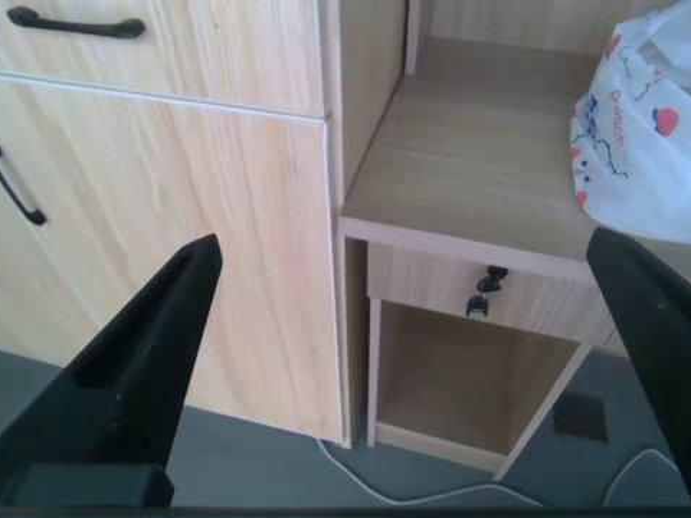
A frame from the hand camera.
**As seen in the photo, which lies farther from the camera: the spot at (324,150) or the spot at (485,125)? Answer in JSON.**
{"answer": "spot at (485,125)"}

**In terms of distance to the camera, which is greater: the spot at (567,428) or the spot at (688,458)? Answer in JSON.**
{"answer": "spot at (567,428)"}

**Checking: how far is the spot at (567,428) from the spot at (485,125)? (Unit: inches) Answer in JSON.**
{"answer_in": 32.1}

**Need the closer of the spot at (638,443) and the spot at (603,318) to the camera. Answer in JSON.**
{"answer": "spot at (603,318)"}

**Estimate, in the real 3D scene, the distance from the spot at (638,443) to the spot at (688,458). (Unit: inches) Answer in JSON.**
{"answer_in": 47.9}

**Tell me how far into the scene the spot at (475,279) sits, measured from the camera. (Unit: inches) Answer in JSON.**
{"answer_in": 21.2}

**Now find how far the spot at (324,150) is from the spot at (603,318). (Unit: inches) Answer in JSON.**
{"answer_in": 14.4}

